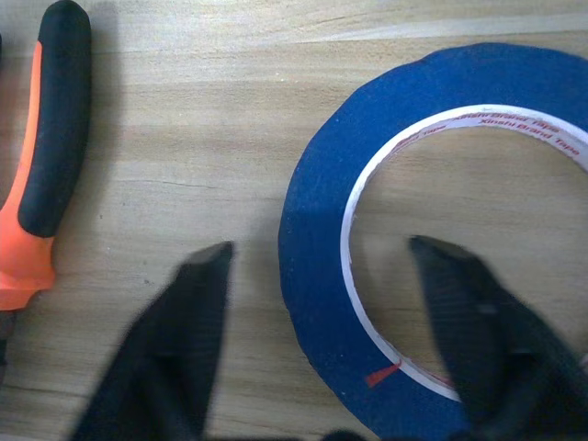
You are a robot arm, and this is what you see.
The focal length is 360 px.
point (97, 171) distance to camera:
5.3 inches
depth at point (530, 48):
4.3 inches
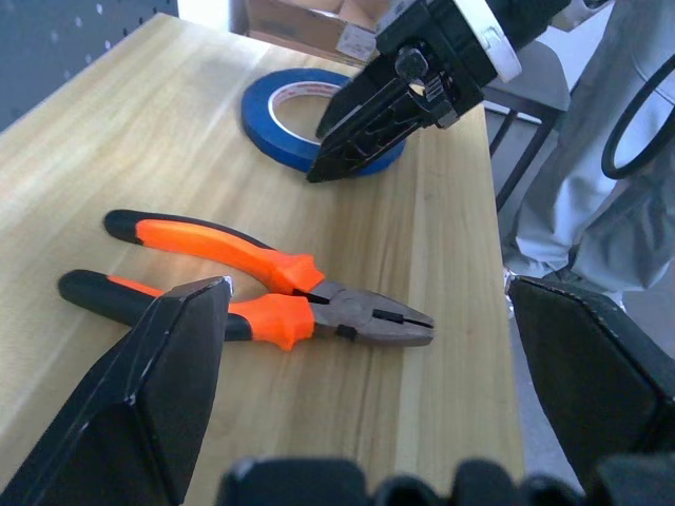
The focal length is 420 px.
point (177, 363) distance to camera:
2.8 inches
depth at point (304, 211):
9.4 inches
